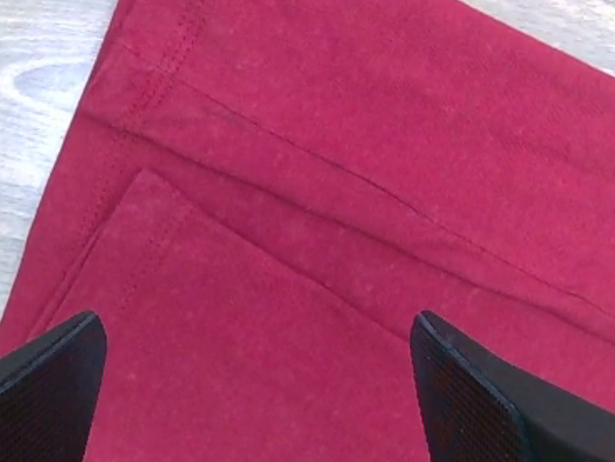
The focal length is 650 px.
The spot at (67, 17) lies at roughly two hundred thirty-nine millimetres from the camera.
As the crow flies, the spot at (34, 334) to the spot at (544, 197) is two hundred seven millimetres.
In camera coordinates, the spot at (42, 227) has a depth of two hundred forty millimetres.
